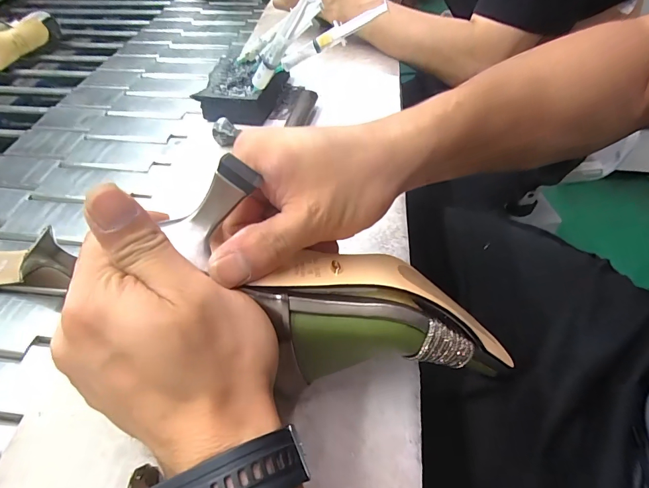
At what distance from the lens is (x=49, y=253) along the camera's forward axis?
33.7 centimetres

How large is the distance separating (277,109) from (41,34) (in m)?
0.59

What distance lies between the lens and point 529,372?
0.36 meters

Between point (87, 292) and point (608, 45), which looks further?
point (608, 45)

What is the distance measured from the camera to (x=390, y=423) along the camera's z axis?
0.758 ft

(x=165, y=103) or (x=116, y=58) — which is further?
(x=116, y=58)

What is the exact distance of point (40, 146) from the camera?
53.3 centimetres

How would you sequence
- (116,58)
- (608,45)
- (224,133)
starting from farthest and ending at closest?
(116,58)
(224,133)
(608,45)

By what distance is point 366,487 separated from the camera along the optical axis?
0.21 meters

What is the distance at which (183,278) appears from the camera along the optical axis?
0.15 m

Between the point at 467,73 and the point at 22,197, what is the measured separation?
0.62 m

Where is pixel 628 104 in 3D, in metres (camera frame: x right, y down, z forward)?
(0.225, -0.103, 0.273)

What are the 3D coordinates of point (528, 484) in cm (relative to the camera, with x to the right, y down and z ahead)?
(15.8, 18.6, 28.6)

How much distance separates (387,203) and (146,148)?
43.6cm

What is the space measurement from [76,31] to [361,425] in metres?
1.02

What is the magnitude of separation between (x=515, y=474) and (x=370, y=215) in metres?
0.25

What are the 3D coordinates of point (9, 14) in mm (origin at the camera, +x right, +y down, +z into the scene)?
(-793, -576, 930)

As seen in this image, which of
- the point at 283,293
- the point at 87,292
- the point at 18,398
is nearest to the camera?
the point at 87,292

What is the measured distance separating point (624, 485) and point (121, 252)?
1.172ft

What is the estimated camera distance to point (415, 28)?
0.53m

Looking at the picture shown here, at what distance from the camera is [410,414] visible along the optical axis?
0.777 ft

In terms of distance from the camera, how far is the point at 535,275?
438mm

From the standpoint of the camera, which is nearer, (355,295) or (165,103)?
(355,295)
